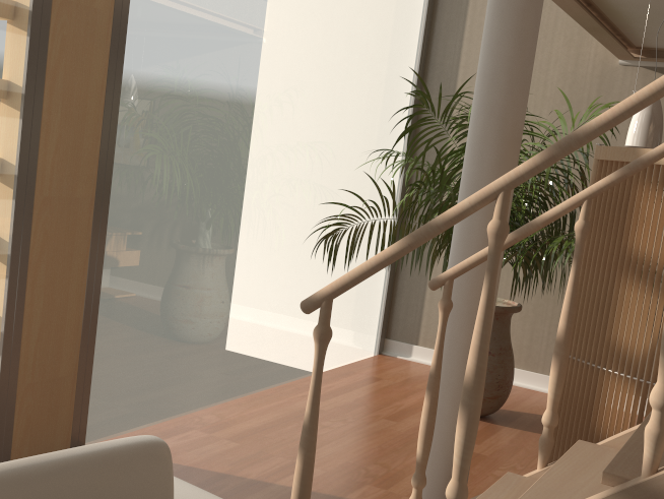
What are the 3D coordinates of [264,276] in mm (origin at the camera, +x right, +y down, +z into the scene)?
(-407, 165, 5400)

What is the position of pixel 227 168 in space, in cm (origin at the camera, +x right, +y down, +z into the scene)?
(-56, -44, 487)

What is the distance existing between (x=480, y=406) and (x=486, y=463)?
107 inches

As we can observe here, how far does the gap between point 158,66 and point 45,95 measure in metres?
0.75

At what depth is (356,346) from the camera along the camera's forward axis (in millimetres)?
6771

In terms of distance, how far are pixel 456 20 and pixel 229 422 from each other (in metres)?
3.66

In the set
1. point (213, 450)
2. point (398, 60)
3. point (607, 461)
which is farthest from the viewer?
point (398, 60)

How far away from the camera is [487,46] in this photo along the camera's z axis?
131 inches

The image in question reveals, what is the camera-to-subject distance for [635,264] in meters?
3.15

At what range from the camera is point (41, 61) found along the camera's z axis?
11.7 feet

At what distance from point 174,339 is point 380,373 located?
86.3 inches

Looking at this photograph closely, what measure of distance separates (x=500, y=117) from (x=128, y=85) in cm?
172

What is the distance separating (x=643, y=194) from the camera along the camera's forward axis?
3124 millimetres

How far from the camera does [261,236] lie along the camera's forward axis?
17.4 ft

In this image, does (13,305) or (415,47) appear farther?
(415,47)

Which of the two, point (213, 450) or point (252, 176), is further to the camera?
point (252, 176)

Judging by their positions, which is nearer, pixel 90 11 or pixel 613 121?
pixel 613 121

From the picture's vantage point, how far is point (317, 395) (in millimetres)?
2356

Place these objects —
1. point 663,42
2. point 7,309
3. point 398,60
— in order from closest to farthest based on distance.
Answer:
1. point 7,309
2. point 663,42
3. point 398,60

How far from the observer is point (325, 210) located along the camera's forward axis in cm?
596

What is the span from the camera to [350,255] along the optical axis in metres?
5.76

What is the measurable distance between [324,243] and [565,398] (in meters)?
2.53

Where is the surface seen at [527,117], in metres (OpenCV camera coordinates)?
(1.42, -0.96, 6.65)
